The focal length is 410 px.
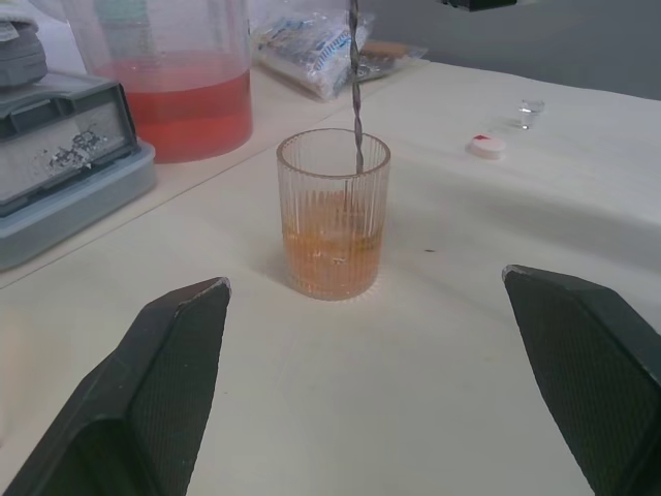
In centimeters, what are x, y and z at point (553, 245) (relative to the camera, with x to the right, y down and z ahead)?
(17.8, -0.3, 31.5)

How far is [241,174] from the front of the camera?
1.351 feet

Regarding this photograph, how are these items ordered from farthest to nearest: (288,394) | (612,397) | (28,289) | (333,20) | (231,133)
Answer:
(333,20), (231,133), (28,289), (288,394), (612,397)

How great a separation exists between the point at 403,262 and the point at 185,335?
243mm

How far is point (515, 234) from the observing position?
0.327 metres

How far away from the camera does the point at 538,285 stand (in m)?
0.085

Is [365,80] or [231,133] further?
[365,80]

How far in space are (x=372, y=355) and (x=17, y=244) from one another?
261 mm

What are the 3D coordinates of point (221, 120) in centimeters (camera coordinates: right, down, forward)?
(-10.9, -13.4, 42.1)

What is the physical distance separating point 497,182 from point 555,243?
10.0 centimetres

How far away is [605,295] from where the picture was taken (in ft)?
0.239

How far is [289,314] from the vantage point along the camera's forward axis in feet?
0.858

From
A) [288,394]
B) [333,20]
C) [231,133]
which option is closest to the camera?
[288,394]

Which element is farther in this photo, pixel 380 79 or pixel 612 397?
pixel 380 79

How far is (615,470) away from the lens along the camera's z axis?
63 millimetres

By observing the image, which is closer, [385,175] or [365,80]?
[385,175]

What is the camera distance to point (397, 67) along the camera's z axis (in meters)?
0.656

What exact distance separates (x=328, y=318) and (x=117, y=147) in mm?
253

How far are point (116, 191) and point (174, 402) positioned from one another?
0.325 metres

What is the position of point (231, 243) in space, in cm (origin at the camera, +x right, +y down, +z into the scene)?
(-7.5, -0.4, 32.2)

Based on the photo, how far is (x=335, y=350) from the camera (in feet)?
0.779

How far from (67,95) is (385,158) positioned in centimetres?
25.2

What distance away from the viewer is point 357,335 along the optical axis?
247 mm
